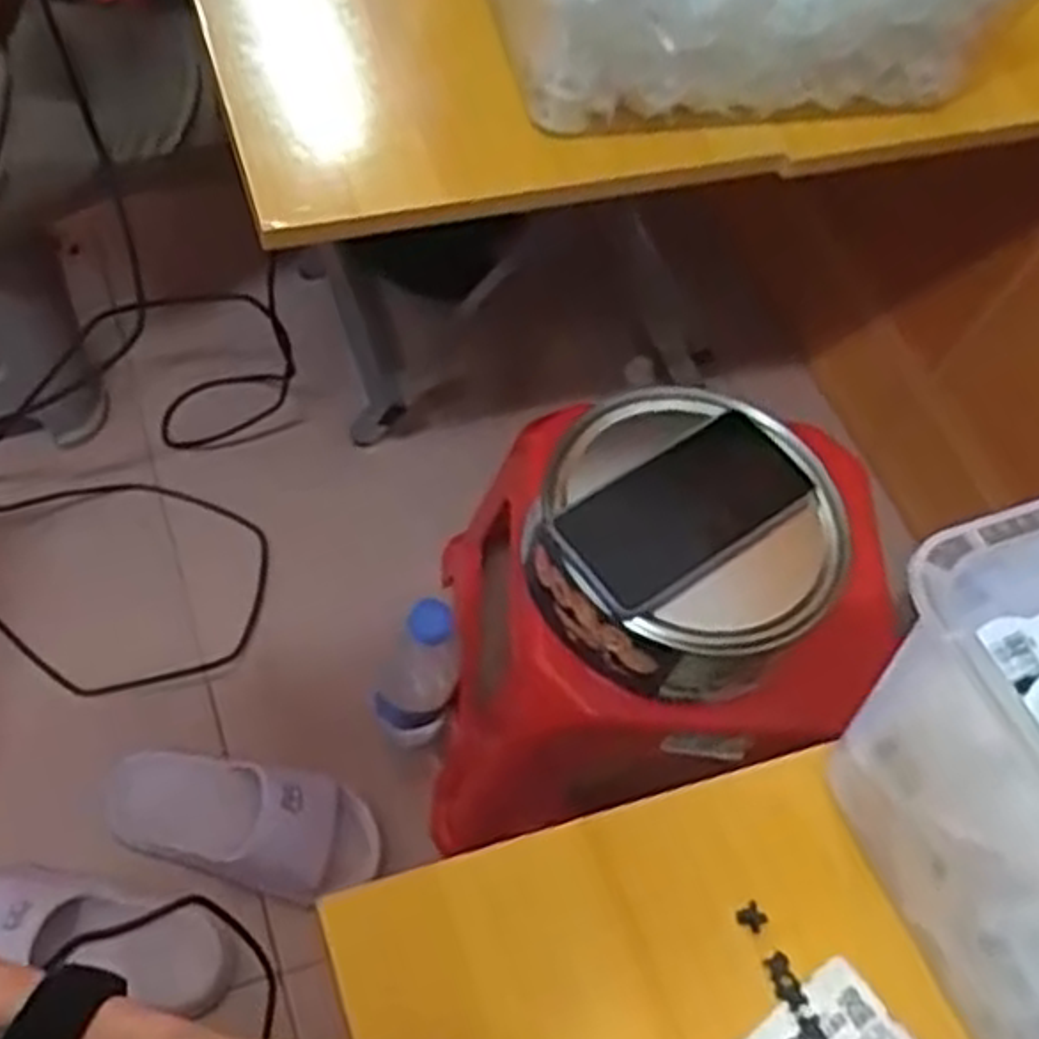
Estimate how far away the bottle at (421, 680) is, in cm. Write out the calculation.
Endpoints: (447, 600), (397, 743)
Physical size ~ 11.9 cm
Size in the image = sqrt((447 - 397)**2 + (743 - 600)**2) = 151 px
Focal length ~ 1110 px
Distance from the camera = focal length * physical size / size in the image = 1110 * 11.9 / 151 = 87.5 cm
